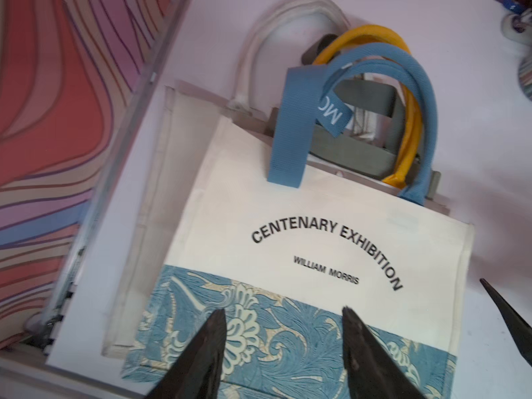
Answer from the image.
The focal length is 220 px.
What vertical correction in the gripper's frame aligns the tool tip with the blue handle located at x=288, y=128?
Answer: Move the gripper 1.7 in up.
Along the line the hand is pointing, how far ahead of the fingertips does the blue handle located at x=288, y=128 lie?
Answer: 6.6 in along the approach axis.
